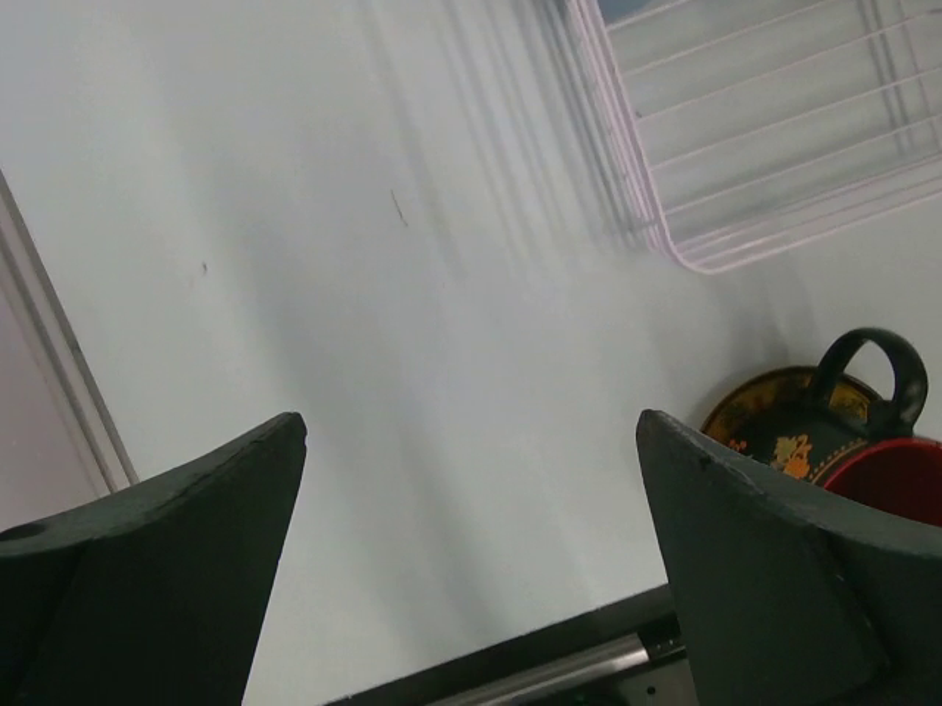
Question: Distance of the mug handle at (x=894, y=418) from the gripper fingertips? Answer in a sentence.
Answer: The distance from the fingertips to the mug handle at (x=894, y=418) is 0.265 metres.

